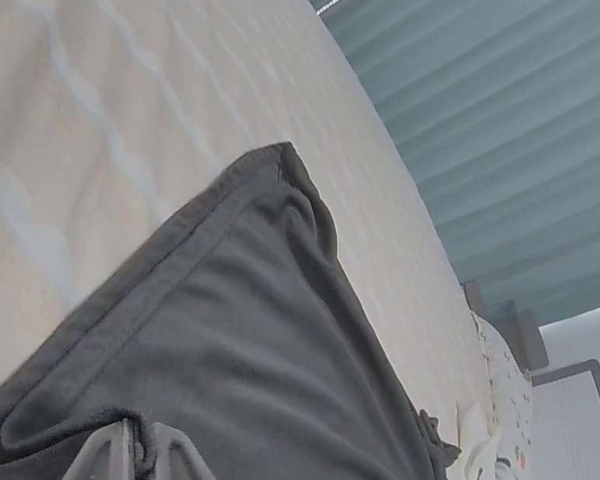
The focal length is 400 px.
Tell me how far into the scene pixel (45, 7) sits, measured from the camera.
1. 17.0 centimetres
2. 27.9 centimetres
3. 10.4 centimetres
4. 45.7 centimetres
1
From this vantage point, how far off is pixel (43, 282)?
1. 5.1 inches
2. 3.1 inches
1
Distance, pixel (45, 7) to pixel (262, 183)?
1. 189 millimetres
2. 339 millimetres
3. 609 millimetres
1
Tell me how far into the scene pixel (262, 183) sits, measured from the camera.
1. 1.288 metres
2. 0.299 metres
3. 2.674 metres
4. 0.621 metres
2
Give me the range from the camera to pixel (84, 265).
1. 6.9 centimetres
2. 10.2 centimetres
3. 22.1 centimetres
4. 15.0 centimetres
4
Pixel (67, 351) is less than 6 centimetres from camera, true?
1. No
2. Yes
1
